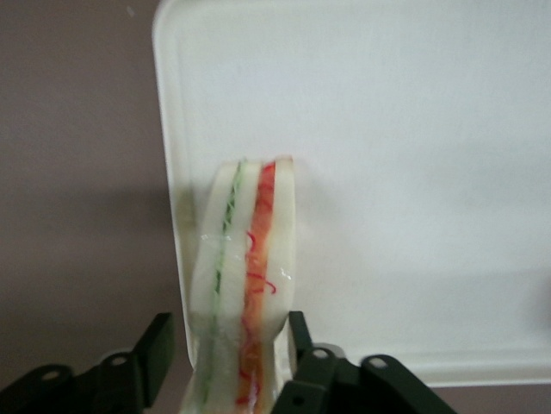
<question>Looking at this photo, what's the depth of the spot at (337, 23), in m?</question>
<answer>0.203 m.</answer>
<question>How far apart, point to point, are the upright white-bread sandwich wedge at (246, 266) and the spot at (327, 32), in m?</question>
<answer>0.151 m.</answer>
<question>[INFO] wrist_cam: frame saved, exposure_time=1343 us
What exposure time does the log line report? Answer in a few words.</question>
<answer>1343 us</answer>
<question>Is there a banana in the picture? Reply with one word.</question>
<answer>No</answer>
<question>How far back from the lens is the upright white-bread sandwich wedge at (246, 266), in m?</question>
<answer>0.157 m.</answer>
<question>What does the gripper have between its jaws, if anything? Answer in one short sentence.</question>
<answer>A wrapped sandwich with white bread is between the gripper's jaws.</answer>
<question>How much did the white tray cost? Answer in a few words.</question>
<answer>Can't tell from the photo.</answer>
